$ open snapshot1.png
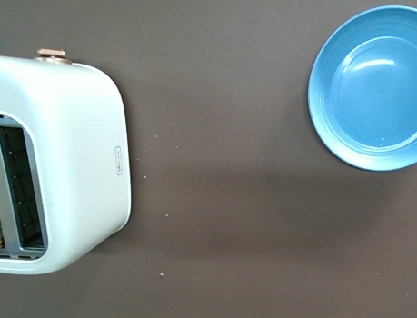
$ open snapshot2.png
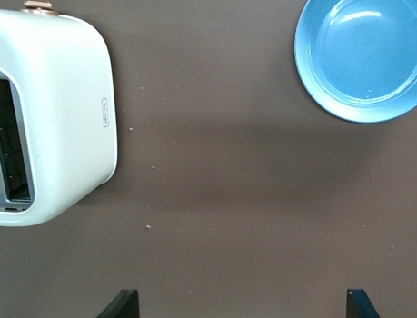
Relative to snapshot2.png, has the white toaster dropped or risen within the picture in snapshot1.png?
Dropped.

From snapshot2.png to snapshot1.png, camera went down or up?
Up.

